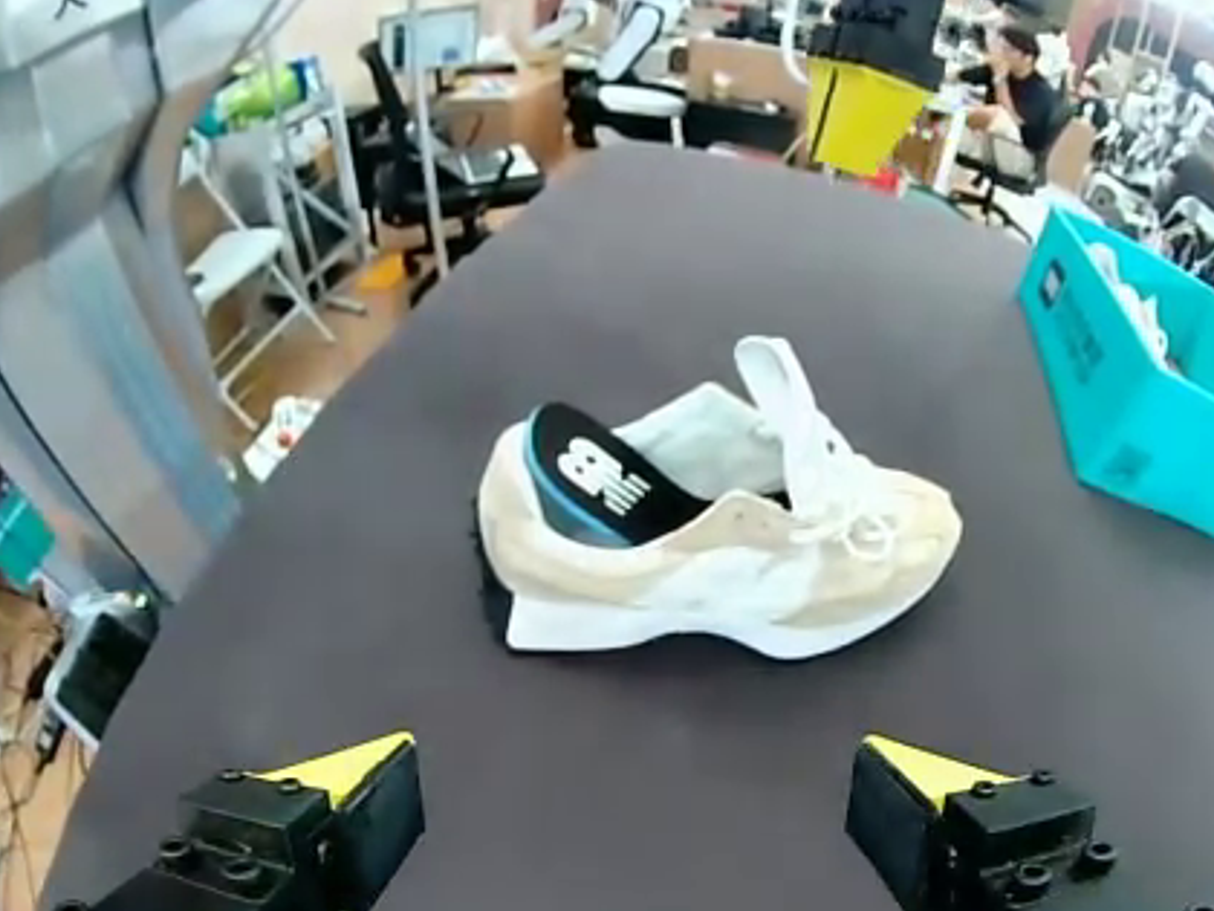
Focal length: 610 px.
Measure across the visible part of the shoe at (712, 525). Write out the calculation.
Physical span ≈ 14.9 cm
Opposite edges: (671, 401), (757, 656)
Span in pixels = √((757 − 671)² + (656 − 401)²) = 269 px
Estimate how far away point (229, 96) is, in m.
1.217
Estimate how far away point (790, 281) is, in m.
0.602
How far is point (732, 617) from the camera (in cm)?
31.9
